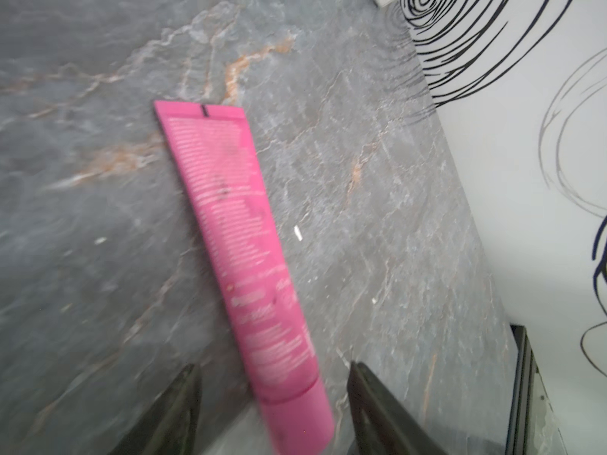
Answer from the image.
How far is the pink tube @ [239, 243] laterally from where the fingertips are? I need it in millimetres. No need to be exact. -> left by 15
Advance the TCP 20mm along its approach direction: would it remain short of the pink tube @ [239, 243]? Yes or no? -> Yes
